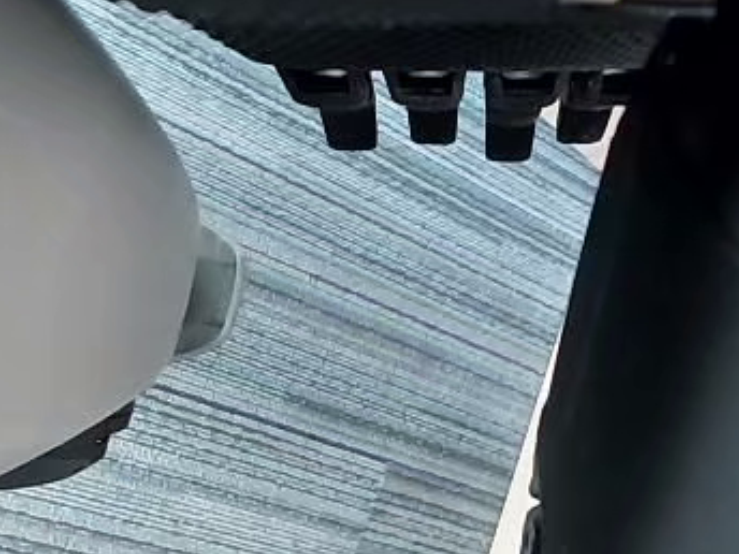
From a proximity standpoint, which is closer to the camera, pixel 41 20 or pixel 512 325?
pixel 41 20

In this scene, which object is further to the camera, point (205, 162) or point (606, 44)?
point (205, 162)

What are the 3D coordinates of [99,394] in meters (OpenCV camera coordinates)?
(-0.047, 0.020, 0.122)

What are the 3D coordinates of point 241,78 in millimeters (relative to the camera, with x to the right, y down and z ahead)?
(-99, -158, 524)

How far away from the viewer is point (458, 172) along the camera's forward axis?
573 millimetres

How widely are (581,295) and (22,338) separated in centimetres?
7.6

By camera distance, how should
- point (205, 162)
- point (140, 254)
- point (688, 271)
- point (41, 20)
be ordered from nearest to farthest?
point (688, 271)
point (41, 20)
point (140, 254)
point (205, 162)

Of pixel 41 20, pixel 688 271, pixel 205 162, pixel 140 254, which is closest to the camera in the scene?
pixel 688 271

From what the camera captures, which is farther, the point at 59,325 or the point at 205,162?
the point at 205,162

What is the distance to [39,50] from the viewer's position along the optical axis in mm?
85

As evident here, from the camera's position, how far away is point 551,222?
600 mm

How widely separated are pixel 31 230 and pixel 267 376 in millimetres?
428

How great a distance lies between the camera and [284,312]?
519 mm

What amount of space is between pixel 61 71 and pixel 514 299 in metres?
0.52

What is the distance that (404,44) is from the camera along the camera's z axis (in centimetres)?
7.0

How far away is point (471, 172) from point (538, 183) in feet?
0.24

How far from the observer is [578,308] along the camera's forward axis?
5.9cm

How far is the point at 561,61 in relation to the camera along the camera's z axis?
68 mm

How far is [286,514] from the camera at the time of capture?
0.51m

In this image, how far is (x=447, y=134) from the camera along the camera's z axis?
162 millimetres

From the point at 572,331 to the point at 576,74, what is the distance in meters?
0.05

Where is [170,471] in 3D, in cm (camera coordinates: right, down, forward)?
(-13.9, 13.8, 48.6)
